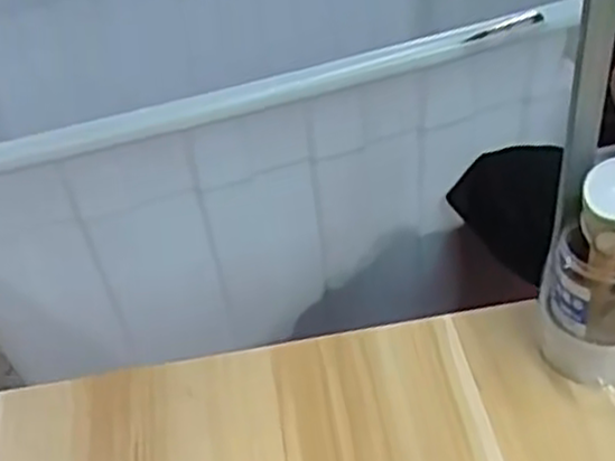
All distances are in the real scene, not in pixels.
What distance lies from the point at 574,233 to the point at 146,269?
0.618m

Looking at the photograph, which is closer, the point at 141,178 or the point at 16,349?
the point at 141,178

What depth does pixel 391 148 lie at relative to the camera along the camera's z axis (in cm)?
108.0

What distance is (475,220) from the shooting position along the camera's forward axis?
119.7 cm

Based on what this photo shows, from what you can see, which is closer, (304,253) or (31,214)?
(31,214)

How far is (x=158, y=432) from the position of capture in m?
0.644

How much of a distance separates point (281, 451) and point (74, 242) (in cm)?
49.1

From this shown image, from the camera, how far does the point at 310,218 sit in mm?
1121

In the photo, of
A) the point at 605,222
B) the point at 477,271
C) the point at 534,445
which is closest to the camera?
the point at 605,222

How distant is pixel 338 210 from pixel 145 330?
12.49 inches

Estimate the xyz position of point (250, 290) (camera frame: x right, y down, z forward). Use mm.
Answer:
(-80, 84, 1183)

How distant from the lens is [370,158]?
107.3 cm

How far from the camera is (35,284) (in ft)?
3.454

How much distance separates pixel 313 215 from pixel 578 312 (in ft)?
1.766

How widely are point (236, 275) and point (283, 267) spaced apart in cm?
6.7

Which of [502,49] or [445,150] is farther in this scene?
[445,150]

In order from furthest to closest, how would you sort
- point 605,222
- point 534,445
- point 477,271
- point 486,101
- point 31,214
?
point 477,271 > point 486,101 > point 31,214 > point 534,445 > point 605,222

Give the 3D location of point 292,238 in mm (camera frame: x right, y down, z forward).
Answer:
(-20, 11, 1139)

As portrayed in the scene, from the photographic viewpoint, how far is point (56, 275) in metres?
1.055

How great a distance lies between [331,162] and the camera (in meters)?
1.058

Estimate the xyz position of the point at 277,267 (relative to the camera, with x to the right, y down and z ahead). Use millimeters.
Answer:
(-42, 52, 1169)

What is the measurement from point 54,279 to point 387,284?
18.78 inches

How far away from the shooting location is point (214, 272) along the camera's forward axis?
45.02 inches
